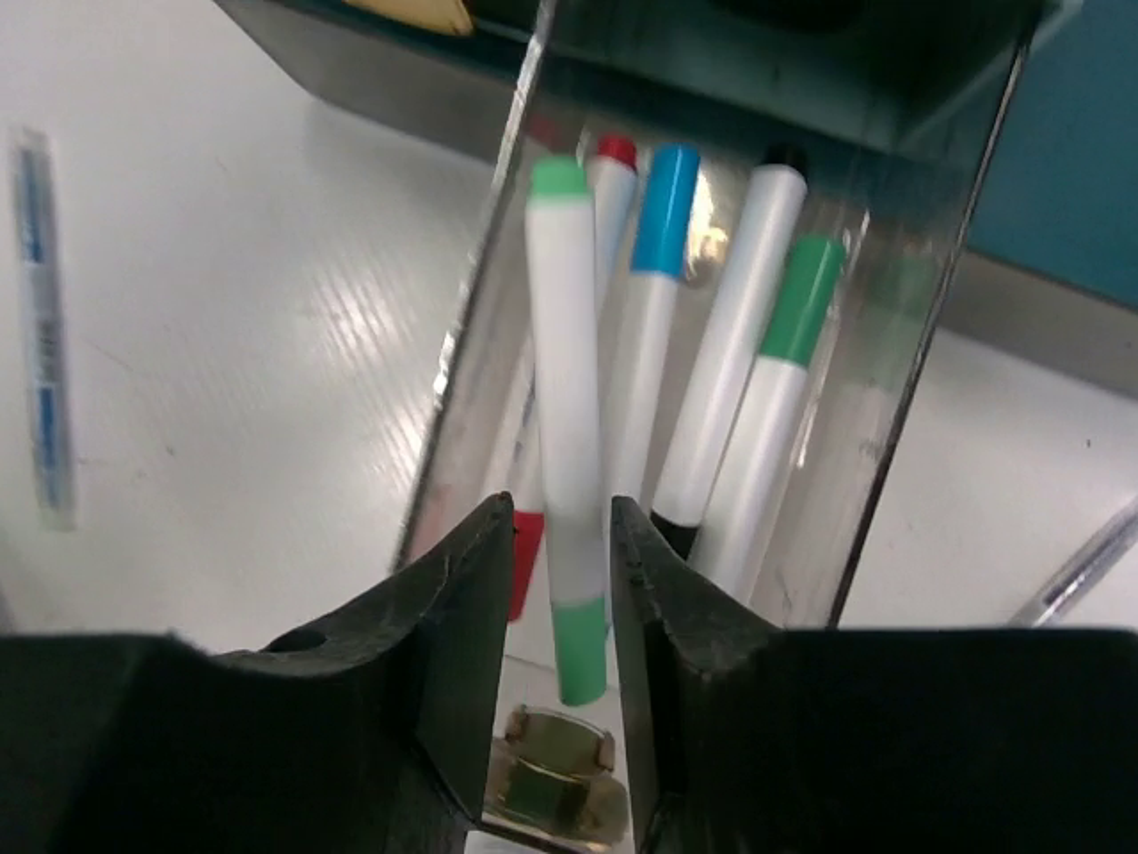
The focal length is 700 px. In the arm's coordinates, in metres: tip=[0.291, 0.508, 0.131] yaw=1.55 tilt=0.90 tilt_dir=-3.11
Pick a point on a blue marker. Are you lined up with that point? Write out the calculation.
Blue marker: pixel (29, 146)
Going straight down, the gripper lands at: (563, 504)
Error right in the image ≈ -0.222 m
Error up in the image ≈ 0.130 m
Image right, in the arm's axes = (cos(yaw), sin(yaw)) = (cos(1.55), sin(1.55)) = (0.021, 1.000)
Image up, in the arm's axes = (-sin(yaw), cos(yaw)) = (-1.000, 0.021)
Move = error right × image right + error up × image up = -0.222 × (0.021, 1.000) + 0.130 × (-1.000, 0.021) = (-0.135, -0.219) m
Target = tip + move = (0.291, 0.508) + (-0.135, -0.219) = (0.156, 0.289) m
Length of the move = √((-0.135)² + (-0.219)²) = 0.257 m
Lined up (within 0.02 m)? 0.257 ≥ 0.02, so no
